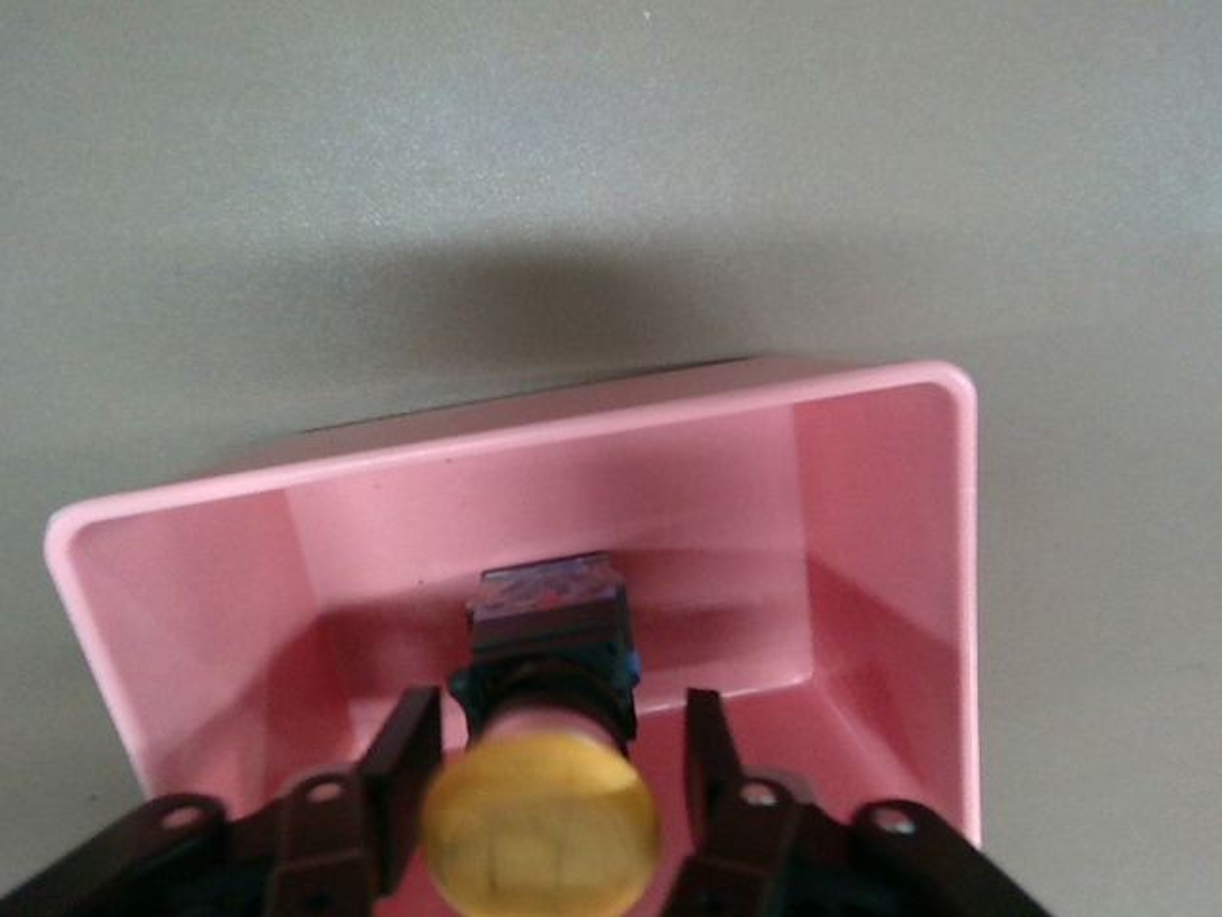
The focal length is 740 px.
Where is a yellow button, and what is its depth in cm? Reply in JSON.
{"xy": [541, 820], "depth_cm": 10.9}
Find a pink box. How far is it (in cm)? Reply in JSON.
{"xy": [778, 505], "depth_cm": 19.6}
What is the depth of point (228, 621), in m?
0.144
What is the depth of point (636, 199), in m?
0.173
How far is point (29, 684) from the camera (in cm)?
18.6
